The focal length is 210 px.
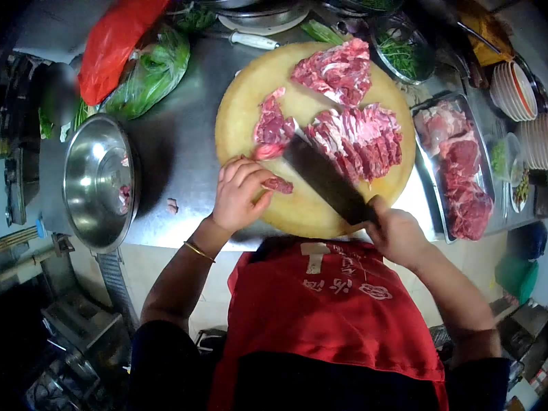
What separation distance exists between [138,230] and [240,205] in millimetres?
360

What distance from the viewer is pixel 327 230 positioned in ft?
1.33

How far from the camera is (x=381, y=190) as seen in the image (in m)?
0.38

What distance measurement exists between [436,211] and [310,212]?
33.9 cm

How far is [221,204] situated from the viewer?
35.7cm

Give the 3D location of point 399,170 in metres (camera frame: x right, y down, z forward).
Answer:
(0.256, -0.072, 0.374)

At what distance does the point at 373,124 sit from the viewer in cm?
34.7

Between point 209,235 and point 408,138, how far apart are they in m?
0.44

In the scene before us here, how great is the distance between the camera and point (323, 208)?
15.62 inches

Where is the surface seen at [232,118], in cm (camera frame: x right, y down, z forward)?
(-8.2, -17.0, 38.2)

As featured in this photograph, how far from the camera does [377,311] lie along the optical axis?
19.3 cm

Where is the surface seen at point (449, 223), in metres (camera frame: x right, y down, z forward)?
(0.442, 0.048, 0.395)

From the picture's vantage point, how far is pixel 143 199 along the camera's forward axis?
0.47m

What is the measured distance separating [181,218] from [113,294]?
5.502ft

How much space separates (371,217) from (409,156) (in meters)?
0.19

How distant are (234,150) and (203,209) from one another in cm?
16.5

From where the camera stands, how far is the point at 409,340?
0.15 metres

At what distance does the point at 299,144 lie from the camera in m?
0.38
